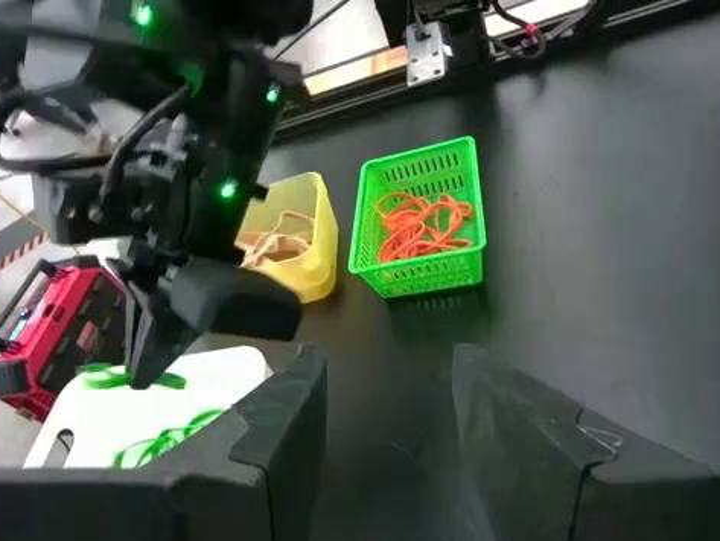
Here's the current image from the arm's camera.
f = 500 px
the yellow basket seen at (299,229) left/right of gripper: left
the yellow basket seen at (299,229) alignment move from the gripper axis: left 64 millimetres / down 78 millimetres
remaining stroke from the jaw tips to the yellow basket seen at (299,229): 429 millimetres
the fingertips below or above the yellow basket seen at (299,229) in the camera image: below
